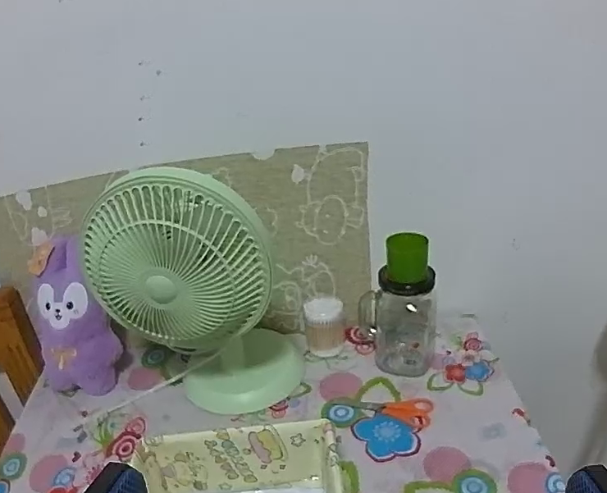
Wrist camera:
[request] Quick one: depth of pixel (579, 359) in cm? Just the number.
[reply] 83.6
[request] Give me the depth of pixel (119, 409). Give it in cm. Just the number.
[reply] 63.9
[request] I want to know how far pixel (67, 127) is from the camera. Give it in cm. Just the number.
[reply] 63.2
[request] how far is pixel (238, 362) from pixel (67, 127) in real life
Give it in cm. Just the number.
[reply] 40.3
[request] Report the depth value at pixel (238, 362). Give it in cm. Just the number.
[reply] 66.1
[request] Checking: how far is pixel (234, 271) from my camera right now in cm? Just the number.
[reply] 49.0
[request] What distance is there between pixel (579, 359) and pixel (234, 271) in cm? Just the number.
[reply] 70.6
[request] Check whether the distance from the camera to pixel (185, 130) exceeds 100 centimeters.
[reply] no
